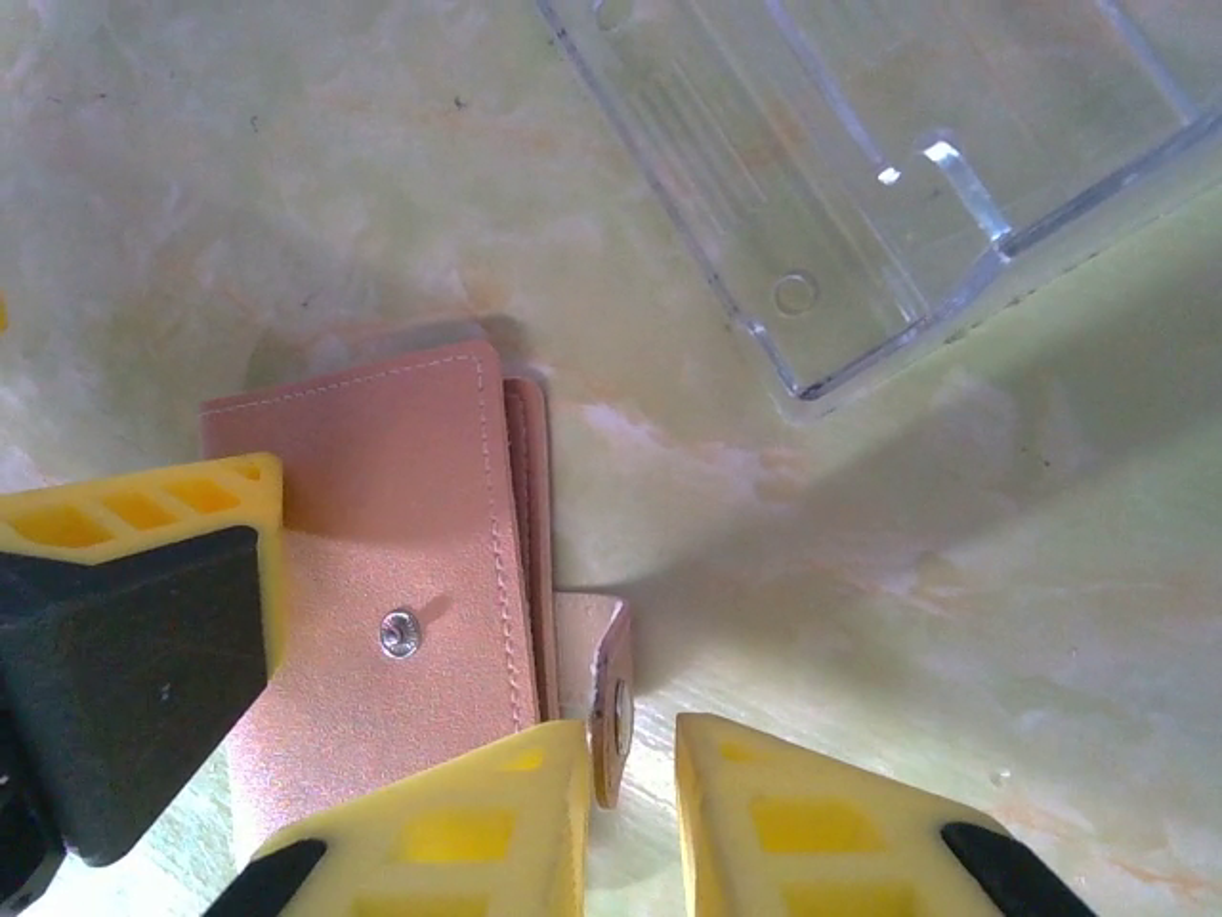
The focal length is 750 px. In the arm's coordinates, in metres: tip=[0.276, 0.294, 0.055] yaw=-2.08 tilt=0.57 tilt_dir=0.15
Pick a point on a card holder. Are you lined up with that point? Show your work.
Card holder: pixel (382, 554)
Where the gripper would land: (716, 664)
Offset right in the picture ≈ -0.064 m
Offset up in the picture ≈ 0.019 m
Picture right, in the arm's axes = (cos(yaw), sin(yaw)) = (cos(-2.08), sin(-2.08)) = (-0.487, -0.873)
Picture up, in the arm's axes = (-sin(yaw), cos(yaw)) = (0.873, -0.487)
Move = offset right × picture right + offset up × picture up = -0.064 × (-0.487, -0.873) + 0.019 × (0.873, -0.487) = (0.048, 0.047) m
Goal = tip + move = (0.276, 0.294) + (0.048, 0.047) = (0.324, 0.341) m
Distance to move = √(0.048² + 0.047²) = 0.067 m
Lined up (within 0.02 m)? 0.067 ≥ 0.02, so no
